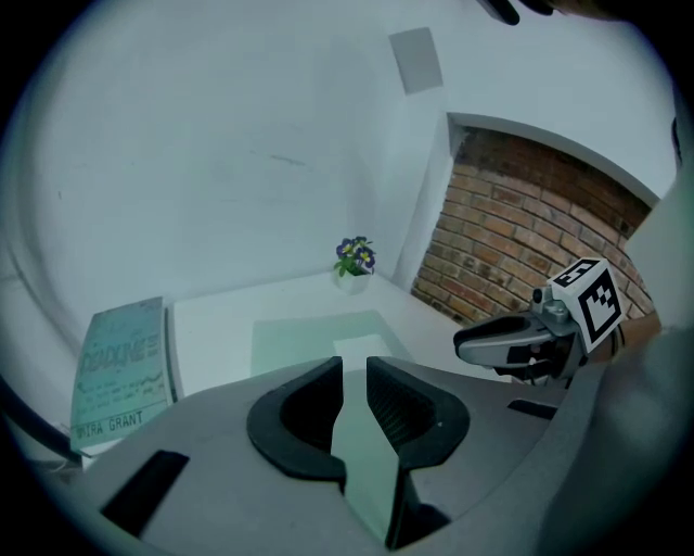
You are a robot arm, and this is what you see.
Prompt: Give a pixel on a small flowerpot, and its distance along the optical axis in cm.
Response: (x=354, y=262), 38.9 cm

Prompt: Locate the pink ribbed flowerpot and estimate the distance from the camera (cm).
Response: This photo doesn't show any pink ribbed flowerpot.

Prompt: Tell me the distance between the camera and point (x=419, y=150).
Response: About 43.8 cm

Prompt: what is distance between point (x=215, y=200) and point (x=370, y=167)
Response: About 44.6 cm

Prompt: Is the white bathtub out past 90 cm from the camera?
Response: This photo doesn't show any white bathtub.

